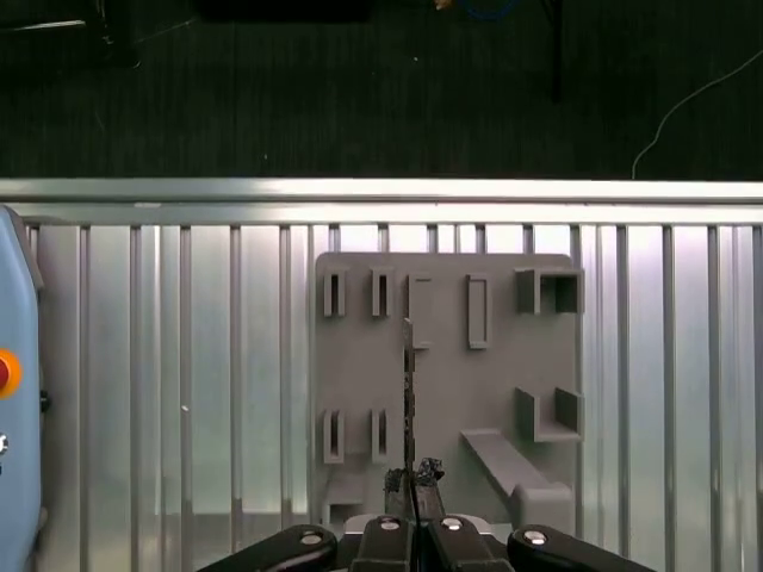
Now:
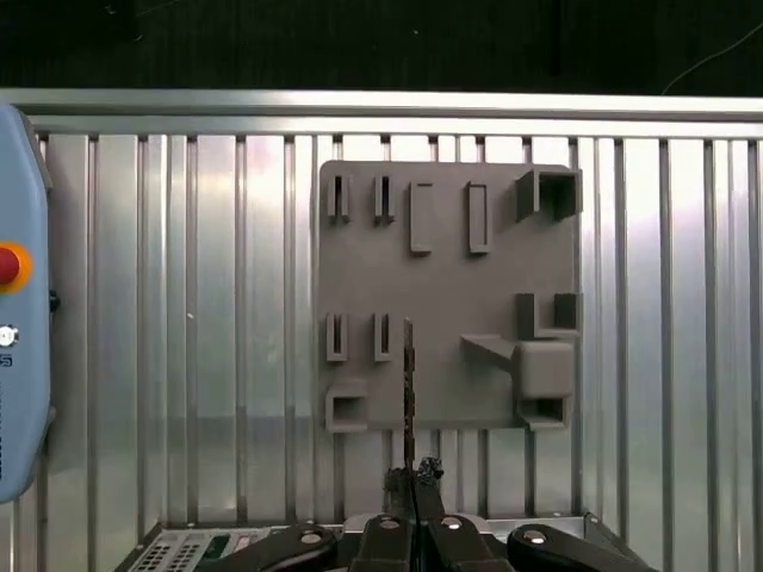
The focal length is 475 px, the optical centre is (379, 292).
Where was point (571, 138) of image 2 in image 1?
[573, 225]
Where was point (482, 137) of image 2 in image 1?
[482, 225]
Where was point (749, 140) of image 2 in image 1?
[754, 225]
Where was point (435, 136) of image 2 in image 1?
[434, 225]
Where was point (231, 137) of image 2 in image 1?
[226, 227]
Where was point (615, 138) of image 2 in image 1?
[618, 225]
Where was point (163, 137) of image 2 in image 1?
[156, 227]
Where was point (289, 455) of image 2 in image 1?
hidden
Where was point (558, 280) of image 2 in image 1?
[559, 376]
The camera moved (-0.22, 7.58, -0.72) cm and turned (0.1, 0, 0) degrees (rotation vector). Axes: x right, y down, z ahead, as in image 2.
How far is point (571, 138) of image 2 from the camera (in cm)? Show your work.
In image 1: (573, 225)
Lens distortion: small
With the camera's turn undone = (573, 225) rotated by (-0.1, 0, 0) degrees = (573, 226)
Parallax in y = 226 - 138 = 88 px
Pixels from centre = 226 - 292 = -66 px
Depth = (focal length · move down - pixels from centre · move ahead) / parallax = (475 · 7.58 - (-66) · (-0.72)) / 88 = (3600.5 - 47.52) / 88 = 3552.98 / 88 = 40.4 cm
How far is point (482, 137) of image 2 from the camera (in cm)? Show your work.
In image 1: (482, 225)
Lens distortion: small
With the camera's turn undone = (482, 225) rotated by (-0.1, 0, 0) degrees = (482, 226)
Parallax in y = 226 - 137 = 89 px
Pixels from centre = 226 - 292 = -66 px
Depth = (focal length · move down - pixels from centre · move ahead) / parallax = (475 · 7.58 - (-66) · (-0.72)) / 89 = (3600.5 - 47.52) / 89 = 3552.98 / 89 = 39.9 cm
